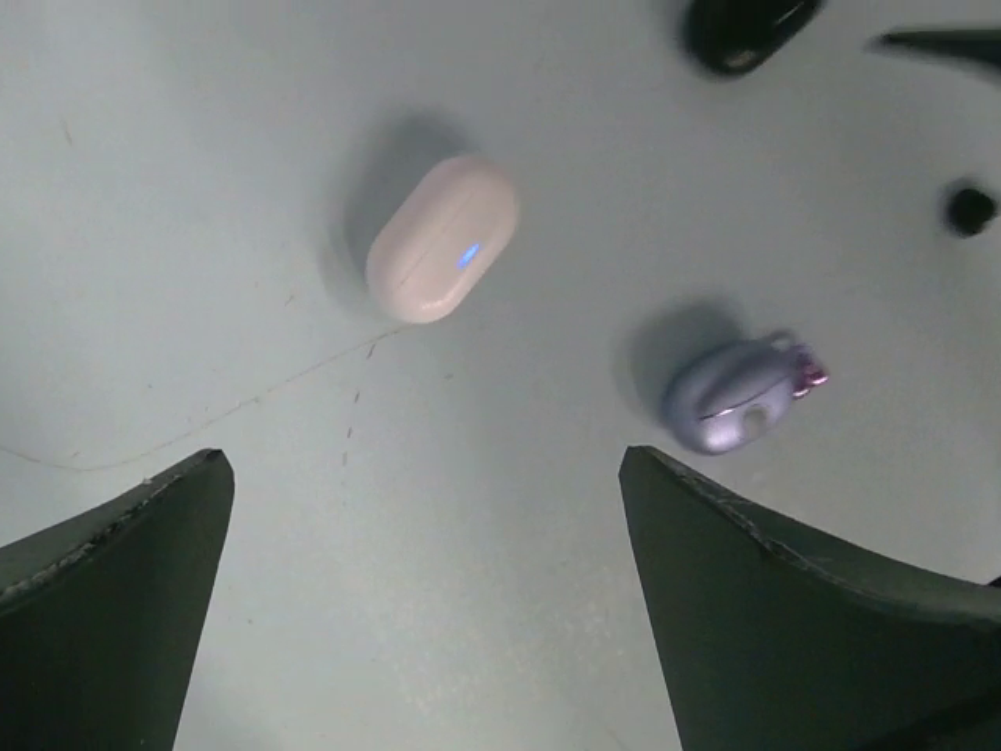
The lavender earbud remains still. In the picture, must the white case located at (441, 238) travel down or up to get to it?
Down.
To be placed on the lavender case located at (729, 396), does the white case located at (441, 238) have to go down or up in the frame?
Down.
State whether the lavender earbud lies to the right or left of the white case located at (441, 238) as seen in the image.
Right.
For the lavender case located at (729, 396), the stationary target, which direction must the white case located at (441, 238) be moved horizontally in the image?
Right.
